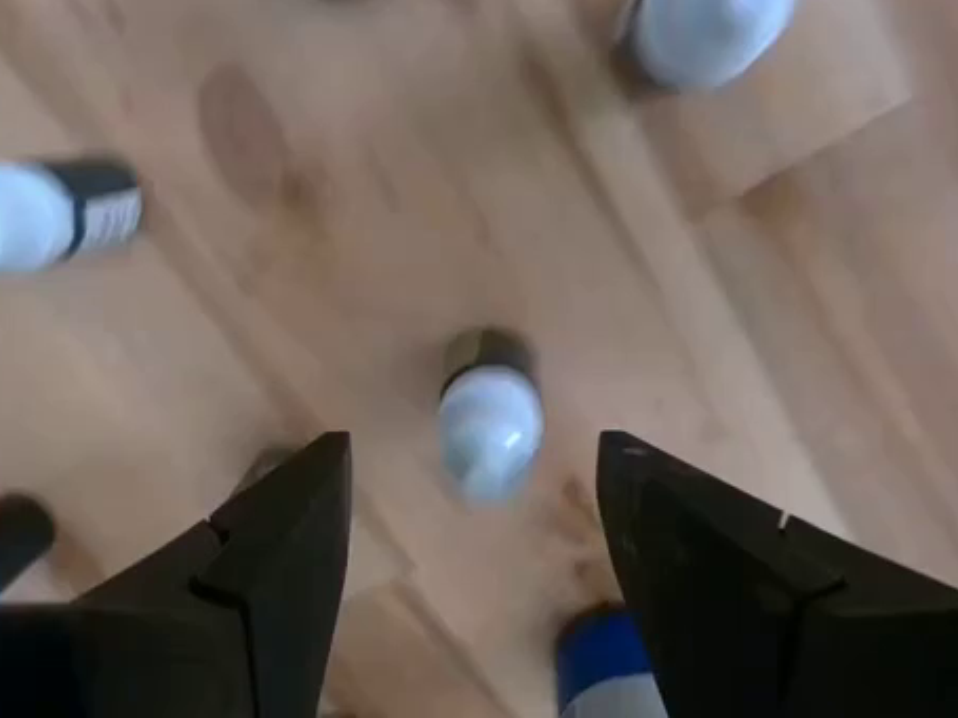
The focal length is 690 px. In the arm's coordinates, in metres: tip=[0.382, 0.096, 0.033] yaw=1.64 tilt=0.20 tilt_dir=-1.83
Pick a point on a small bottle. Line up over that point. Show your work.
Small bottle: at (30, 213)
Where the gripper would land: (482, 456)
Gap right in the picture ≈ -0.076 m
Gap up in the picture ≈ 0.036 m
Picture right, in the arm's axes = (cos(yaw), sin(yaw)) = (cos(1.64), sin(1.64)) = (-0.069, 0.998)
Picture up, in the arm's axes = (-sin(yaw), cos(yaw)) = (-0.998, -0.069)
Move = gap right · picture right + gap up · picture up = -0.076 · (-0.069, 0.998) + 0.036 · (-0.998, -0.069) = (-0.031, -0.078) m
Goal = tip + move = (0.382, 0.096) + (-0.031, -0.078) = (0.351, 0.018) m
Distance to move = √((-0.031)² + (-0.078)²) = 0.084 m
Lined up already (within 0.02 m)? 0.084 ≥ 0.02, so no
